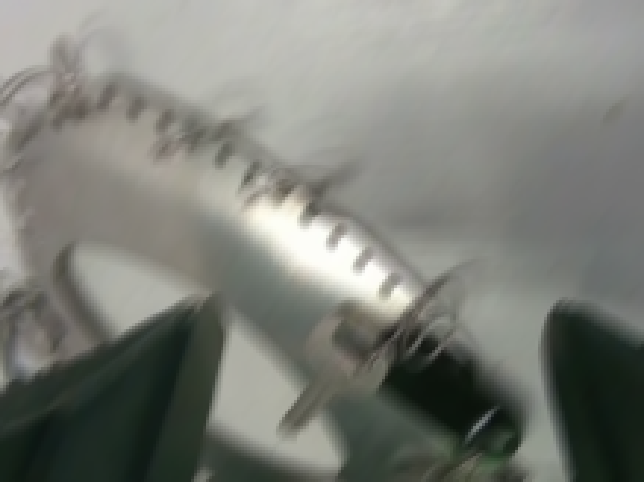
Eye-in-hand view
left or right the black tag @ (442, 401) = right
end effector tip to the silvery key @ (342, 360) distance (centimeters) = 5
